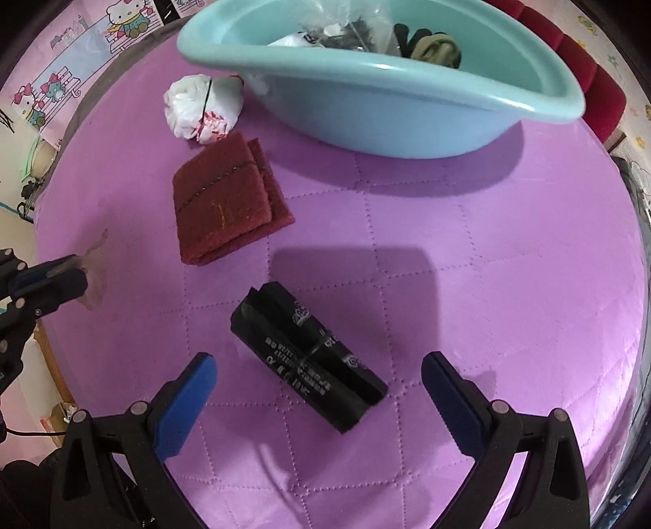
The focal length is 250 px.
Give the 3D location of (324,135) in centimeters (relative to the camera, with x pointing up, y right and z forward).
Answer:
(8.6, 0.2, 12.8)

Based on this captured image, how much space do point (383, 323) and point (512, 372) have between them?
0.087m

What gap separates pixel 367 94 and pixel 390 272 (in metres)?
0.087

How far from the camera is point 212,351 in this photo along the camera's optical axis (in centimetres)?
12.9

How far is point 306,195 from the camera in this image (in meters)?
0.141

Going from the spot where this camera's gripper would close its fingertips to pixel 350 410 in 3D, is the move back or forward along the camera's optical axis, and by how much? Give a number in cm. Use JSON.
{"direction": "back", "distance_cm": 3.7}

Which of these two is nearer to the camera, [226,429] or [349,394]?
[349,394]

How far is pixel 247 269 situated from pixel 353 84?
4.20 inches

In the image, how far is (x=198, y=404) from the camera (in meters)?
0.085

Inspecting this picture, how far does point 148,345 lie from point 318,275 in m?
0.121

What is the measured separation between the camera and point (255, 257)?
137 millimetres

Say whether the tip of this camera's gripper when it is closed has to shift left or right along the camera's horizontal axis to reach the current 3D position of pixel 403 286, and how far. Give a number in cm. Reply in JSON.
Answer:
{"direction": "right", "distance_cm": 4.1}

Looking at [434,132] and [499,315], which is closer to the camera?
[434,132]

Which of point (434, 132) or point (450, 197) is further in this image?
point (450, 197)

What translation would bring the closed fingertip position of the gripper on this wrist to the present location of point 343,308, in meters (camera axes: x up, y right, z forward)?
(0.023, 0.010, -0.003)

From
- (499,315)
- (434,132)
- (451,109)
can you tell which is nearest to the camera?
(451,109)

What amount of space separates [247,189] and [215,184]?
0.021 m

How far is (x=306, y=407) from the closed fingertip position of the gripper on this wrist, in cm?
3.1

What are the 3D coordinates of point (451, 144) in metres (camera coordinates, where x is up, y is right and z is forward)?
(0.074, 0.070, 0.107)

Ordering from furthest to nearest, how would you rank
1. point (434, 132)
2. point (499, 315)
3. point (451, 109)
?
point (499, 315)
point (434, 132)
point (451, 109)

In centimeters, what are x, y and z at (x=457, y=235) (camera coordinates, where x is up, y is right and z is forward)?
(2.7, 7.8, 12.7)

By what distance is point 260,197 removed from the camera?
115 millimetres

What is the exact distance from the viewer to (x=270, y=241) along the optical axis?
0.138 meters

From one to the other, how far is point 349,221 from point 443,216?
5.7 cm

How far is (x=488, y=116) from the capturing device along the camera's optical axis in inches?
2.81

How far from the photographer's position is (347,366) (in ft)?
0.323

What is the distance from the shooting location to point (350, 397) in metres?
0.094
